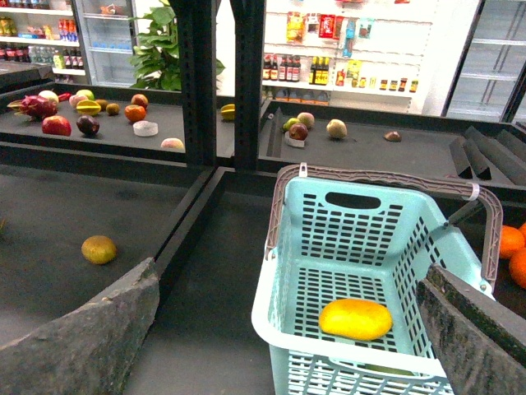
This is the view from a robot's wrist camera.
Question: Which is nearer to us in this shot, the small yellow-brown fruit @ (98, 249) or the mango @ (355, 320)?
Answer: the mango

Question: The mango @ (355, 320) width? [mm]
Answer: 63mm

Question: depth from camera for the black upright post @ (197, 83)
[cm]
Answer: 86.7cm

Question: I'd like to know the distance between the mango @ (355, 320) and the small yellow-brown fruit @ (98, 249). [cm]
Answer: 51.9cm

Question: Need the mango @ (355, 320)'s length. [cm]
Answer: 11.9cm

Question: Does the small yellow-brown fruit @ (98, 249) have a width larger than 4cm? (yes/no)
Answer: yes

